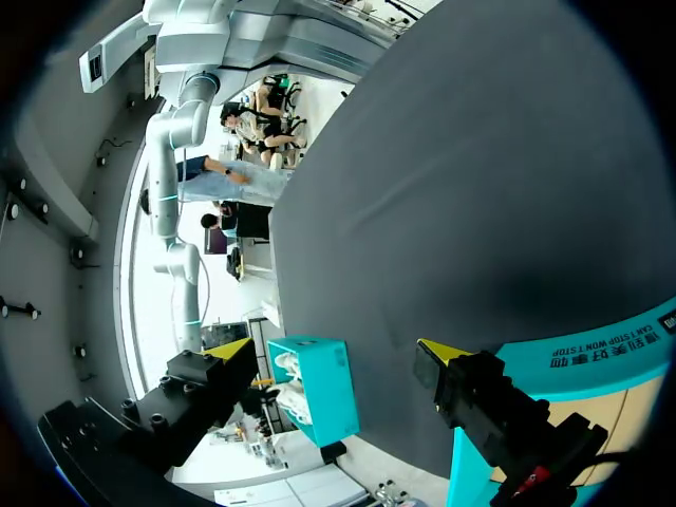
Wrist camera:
How far is the spot at pixel (x=150, y=323) from where the picture was taken, in cm? Tell me briefly.
The camera is 226.6 centimetres from the spot at pixel (x=150, y=323).
What depth would a depth sensor at the camera report for the spot at pixel (x=484, y=185), in cm? Tell me briefly.
Roughly 24.9 centimetres.
what depth is the distant shoebox @ (x=316, y=386) at
In cm, please. Tell me briefly.
About 49.8 centimetres.
What's the camera's distance to the spot at pixel (x=378, y=240), in cm? Tell me briefly.
45.3 centimetres, roughly.
